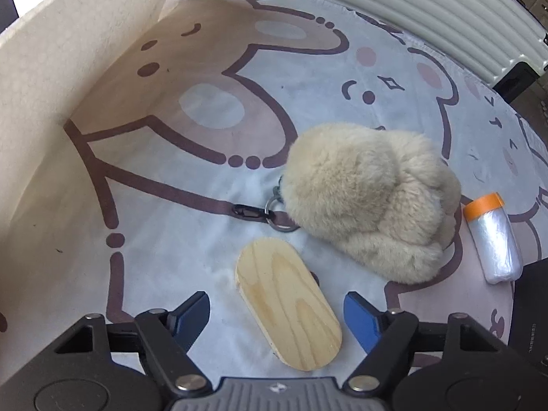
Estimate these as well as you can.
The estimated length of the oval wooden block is four inches.
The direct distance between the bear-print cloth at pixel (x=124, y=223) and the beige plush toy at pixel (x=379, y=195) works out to seven inches.
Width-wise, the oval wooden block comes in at two inches.
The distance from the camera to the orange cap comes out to nine inches.
